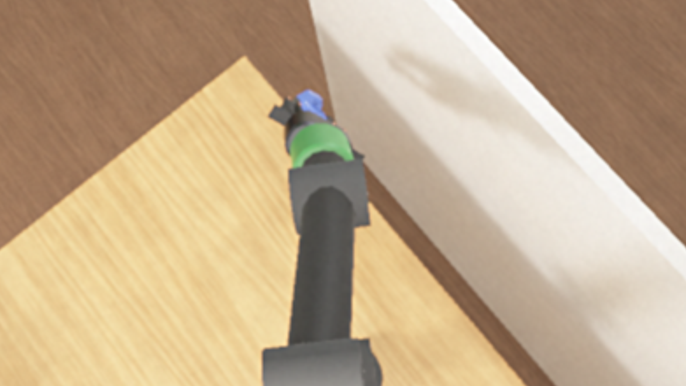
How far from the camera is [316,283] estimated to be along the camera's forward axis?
908 millimetres

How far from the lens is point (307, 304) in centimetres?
88.6

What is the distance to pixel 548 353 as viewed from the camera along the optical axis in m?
2.01

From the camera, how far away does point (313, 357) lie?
2.672 ft

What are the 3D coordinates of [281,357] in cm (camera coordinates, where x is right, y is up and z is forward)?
(-4.8, -12.8, 81.9)

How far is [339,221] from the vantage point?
3.259 feet

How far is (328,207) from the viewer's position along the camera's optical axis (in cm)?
100.8

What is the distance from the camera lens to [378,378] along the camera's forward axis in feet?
4.71

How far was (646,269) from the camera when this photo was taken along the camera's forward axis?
3.686 ft

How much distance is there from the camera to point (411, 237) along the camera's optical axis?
90.01 inches
